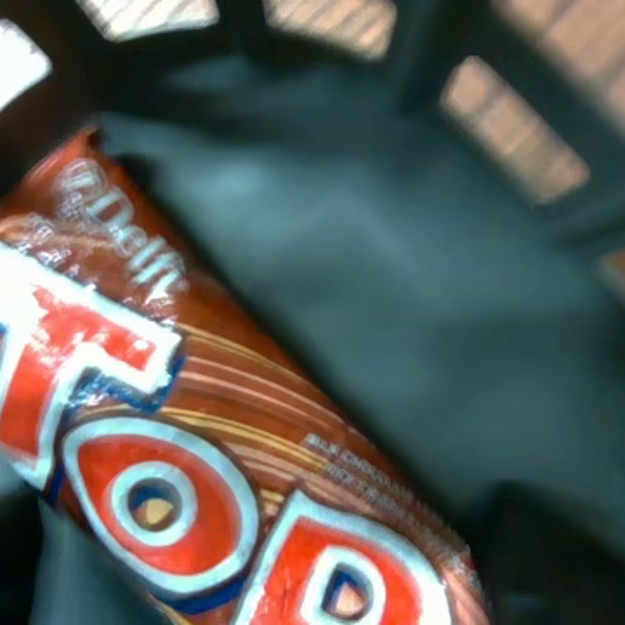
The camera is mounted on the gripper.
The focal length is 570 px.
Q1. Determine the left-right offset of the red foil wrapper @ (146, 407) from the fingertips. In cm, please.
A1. left: 1.6 cm

